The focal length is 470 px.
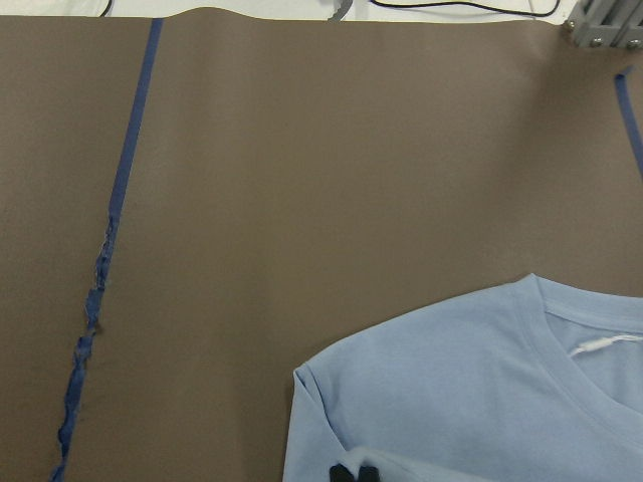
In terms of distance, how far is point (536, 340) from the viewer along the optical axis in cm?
30.0

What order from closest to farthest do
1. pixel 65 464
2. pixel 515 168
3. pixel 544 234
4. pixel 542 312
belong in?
1. pixel 65 464
2. pixel 542 312
3. pixel 544 234
4. pixel 515 168

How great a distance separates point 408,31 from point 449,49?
4.0 centimetres

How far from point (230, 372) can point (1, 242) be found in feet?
0.630

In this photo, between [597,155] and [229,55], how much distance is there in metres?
0.310

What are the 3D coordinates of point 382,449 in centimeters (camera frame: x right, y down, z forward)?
(3.5, 12.1, 27.4)

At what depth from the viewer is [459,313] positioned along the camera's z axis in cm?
30.8

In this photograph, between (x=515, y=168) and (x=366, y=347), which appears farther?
(x=515, y=168)

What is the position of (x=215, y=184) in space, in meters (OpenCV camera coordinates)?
(-0.080, -0.045, 0.350)

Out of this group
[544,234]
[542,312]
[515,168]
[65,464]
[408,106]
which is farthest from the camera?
[408,106]

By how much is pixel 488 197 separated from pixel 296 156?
0.483 ft

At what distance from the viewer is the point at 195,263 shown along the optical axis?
0.324m

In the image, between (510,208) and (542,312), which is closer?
(542,312)

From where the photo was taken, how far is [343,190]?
348 mm

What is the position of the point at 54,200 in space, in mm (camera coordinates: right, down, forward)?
(-197, -32, 344)

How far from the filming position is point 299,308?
0.311 metres

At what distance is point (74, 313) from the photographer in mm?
309

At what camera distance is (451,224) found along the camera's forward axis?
0.336m

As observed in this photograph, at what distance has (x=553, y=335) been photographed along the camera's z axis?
0.989 ft

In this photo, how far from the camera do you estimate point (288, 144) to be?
0.365 meters

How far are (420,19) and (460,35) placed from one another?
0.186 m

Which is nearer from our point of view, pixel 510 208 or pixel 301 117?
pixel 510 208

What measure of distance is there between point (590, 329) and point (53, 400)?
342 mm
